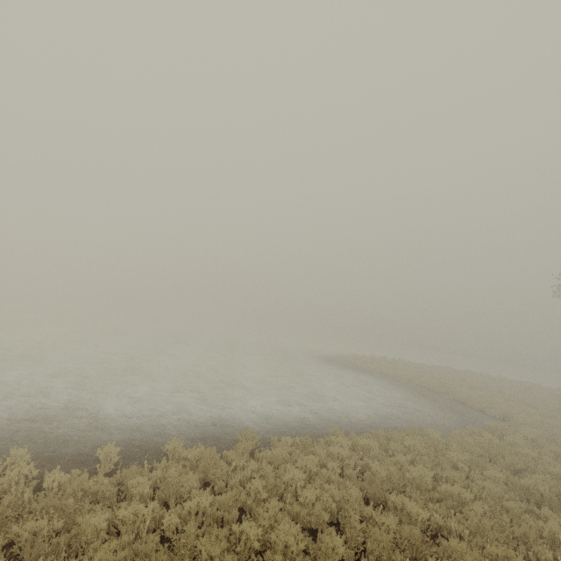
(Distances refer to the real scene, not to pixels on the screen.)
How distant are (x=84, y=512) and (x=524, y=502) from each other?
434 inches

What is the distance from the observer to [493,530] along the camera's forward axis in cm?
604

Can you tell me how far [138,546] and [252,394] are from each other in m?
10.2

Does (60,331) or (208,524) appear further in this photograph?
(60,331)

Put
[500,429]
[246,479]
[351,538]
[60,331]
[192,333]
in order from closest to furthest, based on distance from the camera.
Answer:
1. [351,538]
2. [246,479]
3. [500,429]
4. [60,331]
5. [192,333]

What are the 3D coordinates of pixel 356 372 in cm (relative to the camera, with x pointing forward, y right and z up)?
(2448, 662, -800)

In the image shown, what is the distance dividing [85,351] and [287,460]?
15.2 metres

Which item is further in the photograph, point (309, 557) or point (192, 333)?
point (192, 333)

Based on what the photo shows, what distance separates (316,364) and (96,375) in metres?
17.0

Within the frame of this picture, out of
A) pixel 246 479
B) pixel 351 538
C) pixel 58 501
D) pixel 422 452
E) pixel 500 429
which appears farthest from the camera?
pixel 500 429

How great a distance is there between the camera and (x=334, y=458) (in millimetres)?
8602

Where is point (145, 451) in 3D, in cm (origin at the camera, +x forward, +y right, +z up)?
(768, -371, -469)

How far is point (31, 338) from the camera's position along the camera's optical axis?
60.1 feet

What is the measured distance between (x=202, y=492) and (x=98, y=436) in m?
4.11

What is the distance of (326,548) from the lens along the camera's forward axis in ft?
16.6

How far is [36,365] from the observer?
13.5 m

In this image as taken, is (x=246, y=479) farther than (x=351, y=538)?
Yes

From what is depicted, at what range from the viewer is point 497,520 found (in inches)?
267

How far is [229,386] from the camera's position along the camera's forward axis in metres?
15.1

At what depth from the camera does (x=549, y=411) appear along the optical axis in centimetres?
1995

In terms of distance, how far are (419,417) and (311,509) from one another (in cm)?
1118
